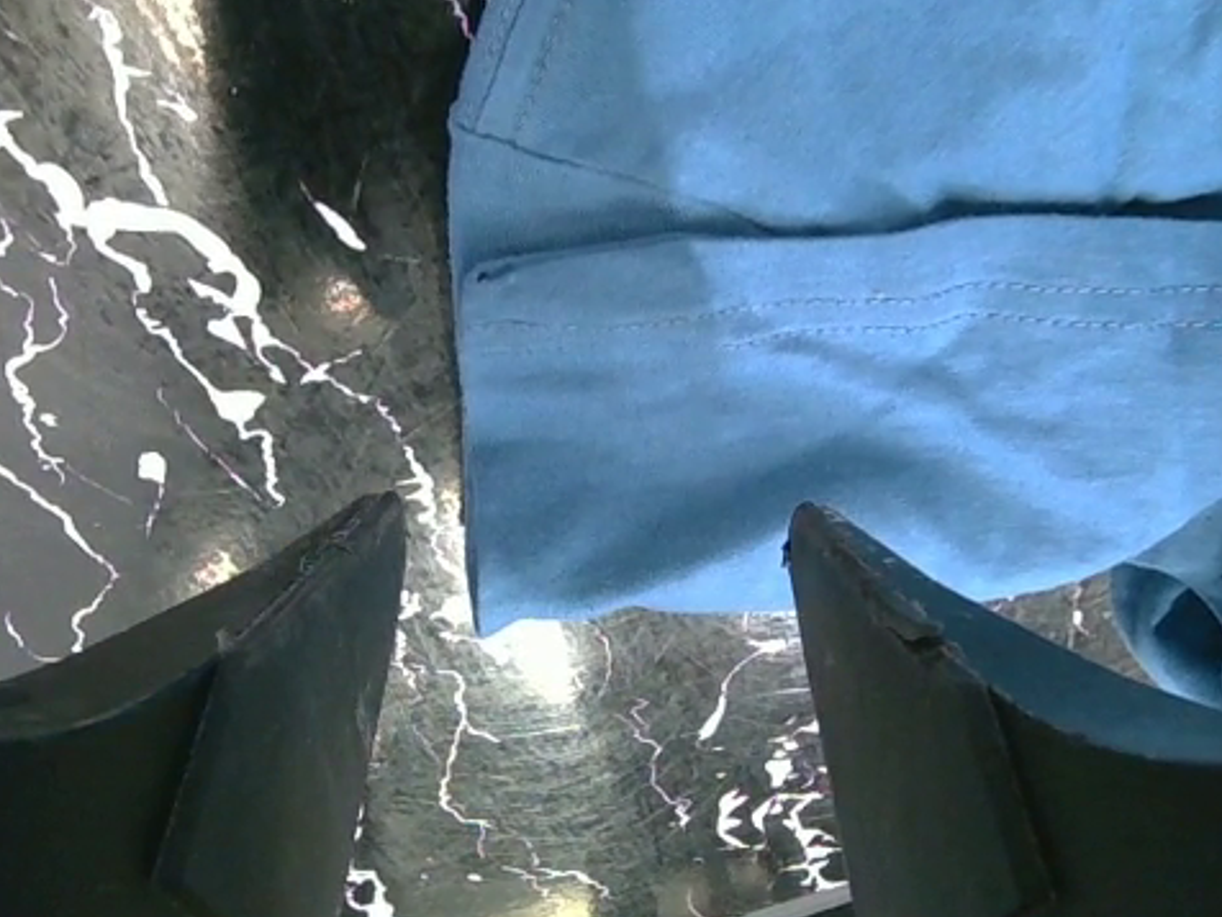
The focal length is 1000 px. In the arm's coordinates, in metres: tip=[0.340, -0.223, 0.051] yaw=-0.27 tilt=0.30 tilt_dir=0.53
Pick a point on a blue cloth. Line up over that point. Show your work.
Blue cloth: pixel (943, 168)
Spot straight below the gripper: (565, 394)
Gap right in the image: about 0.061 m
Gap up in the image: about 0.038 m
Image right, in the arm's axes = (cos(yaw), sin(yaw)) = (cos(-0.27), sin(-0.27)) = (0.964, -0.267)
Image up, in the arm's axes = (-sin(yaw), cos(yaw)) = (0.267, 0.964)
Move = gap right * image right + gap up * image up = 0.061 * (0.964, -0.267) + 0.038 * (0.267, 0.964) = (0.069, 0.020) m
Goal = tip + move = (0.340, -0.223) + (0.069, 0.020) = (0.409, -0.203) m
Distance to move = sqrt(0.069^2 + 0.020^2) = 0.072 m
Already lined up (within 0.02 m)? 0.072 >= 0.02, so no
